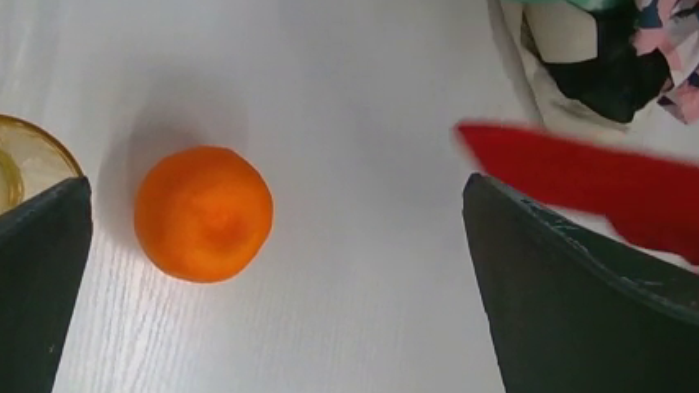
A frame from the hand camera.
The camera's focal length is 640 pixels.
Which way, and how far, should the hand shift sideways to be centered on the orange ball?

Left by 0.040 m

Still short of the orange ball after the jaws advance 0.04 m straight ahead? (Y/N)

Y

